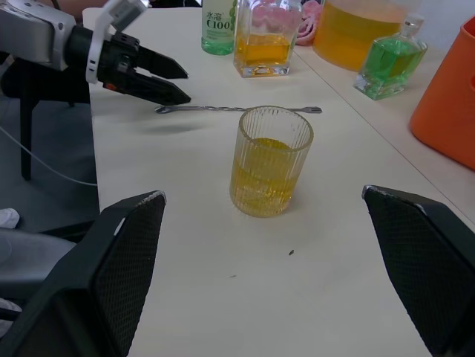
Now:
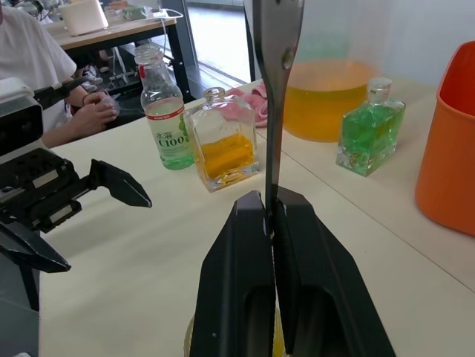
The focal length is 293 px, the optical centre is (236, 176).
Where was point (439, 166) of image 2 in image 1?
[440, 89]
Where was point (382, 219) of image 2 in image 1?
[380, 129]
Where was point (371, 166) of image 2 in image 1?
[381, 93]
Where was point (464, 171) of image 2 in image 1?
[458, 94]
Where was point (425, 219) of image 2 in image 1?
[412, 137]
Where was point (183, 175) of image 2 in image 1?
[219, 60]
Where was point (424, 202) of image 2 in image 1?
[416, 122]
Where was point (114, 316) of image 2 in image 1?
[156, 135]
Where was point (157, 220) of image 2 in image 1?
[194, 84]
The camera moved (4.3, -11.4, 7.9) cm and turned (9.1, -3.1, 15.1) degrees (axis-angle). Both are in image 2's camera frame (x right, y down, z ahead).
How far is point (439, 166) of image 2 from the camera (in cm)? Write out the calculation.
In image 1: (440, 89)
Lens distortion: small
With the camera's turn undone = (440, 89) rotated by (-9.1, 3.1, -15.1) degrees = (430, 84)
Disparity in y = 84 - 166 = -82 px
Pixels from centre = 84 - 176 = -92 px
Depth = (focal length * move down - pixels from centre * move ahead) / disparity = (293 * (-11.4) - (-92) * 7.9) / (-82) = (-3340.2 - (-726.8)) / (-82) = -2613.4 / (-82) = 31.9 cm
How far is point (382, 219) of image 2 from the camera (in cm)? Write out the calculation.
In image 1: (380, 129)
Lens distortion: small
With the camera's turn undone = (380, 129) rotated by (-9.1, 3.1, -15.1) degrees = (385, 137)
Disparity in y = 137 - 219 = -82 px
Pixels from centre = 137 - 176 = -39 px
Depth = (focal length * move down - pixels from centre * move ahead) / disparity = (293 * (-11.4) - (-39) * 7.9) / (-82) = (-3340.2 - (-308.1)) / (-82) = -3032.1 / (-82) = 37.0 cm
